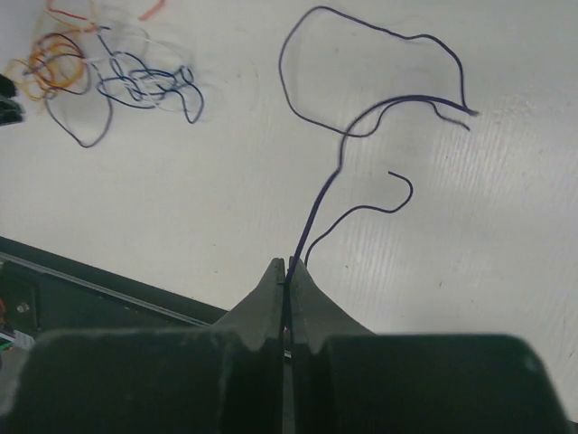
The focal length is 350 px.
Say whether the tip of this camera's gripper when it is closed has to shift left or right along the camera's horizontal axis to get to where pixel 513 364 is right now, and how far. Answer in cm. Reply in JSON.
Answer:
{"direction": "right", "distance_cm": 2.1}

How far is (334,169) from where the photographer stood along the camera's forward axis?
297 millimetres

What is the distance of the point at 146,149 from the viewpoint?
0.351 metres

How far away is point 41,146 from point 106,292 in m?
0.182

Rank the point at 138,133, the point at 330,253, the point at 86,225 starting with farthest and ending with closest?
the point at 86,225
the point at 138,133
the point at 330,253

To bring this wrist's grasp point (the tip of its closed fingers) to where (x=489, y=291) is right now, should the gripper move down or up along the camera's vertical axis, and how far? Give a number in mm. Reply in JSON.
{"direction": "down", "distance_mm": 39}

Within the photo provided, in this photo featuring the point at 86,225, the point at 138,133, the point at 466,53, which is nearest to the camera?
the point at 466,53

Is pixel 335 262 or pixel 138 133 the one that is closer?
pixel 335 262

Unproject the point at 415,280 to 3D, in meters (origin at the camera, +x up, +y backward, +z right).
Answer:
(-0.050, -0.299, 0.107)

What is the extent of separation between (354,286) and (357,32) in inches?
8.21

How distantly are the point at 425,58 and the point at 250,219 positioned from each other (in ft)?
0.644

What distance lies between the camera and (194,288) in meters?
0.376

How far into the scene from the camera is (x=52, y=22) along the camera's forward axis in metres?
0.349

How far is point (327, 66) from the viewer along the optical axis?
0.914 ft

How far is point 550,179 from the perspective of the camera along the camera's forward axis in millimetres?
250

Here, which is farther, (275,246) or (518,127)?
(275,246)

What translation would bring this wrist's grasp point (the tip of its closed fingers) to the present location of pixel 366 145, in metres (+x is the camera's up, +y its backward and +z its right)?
(0.080, -0.135, 0.063)

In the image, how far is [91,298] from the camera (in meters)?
0.428

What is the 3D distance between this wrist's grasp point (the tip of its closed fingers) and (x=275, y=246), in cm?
18.4

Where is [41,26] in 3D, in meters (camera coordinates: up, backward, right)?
(0.198, -0.355, -0.253)

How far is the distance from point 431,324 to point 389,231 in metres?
0.089

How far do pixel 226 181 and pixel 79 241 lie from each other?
0.215 meters

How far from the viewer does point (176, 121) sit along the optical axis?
333mm

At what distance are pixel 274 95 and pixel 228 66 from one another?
0.048m

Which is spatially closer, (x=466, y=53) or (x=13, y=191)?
(x=466, y=53)

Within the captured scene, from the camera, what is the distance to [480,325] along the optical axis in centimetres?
29.1

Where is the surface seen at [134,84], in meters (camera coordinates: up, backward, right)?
(0.132, -0.337, -0.151)
